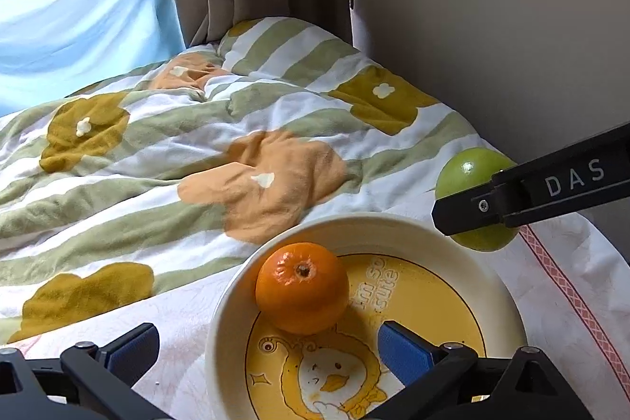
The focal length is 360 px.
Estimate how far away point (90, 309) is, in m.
0.479
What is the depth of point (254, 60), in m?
0.880
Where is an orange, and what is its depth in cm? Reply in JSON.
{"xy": [301, 287], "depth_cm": 20.3}
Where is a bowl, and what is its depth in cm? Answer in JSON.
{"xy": [506, 296], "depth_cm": 19.5}
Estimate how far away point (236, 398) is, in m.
0.191
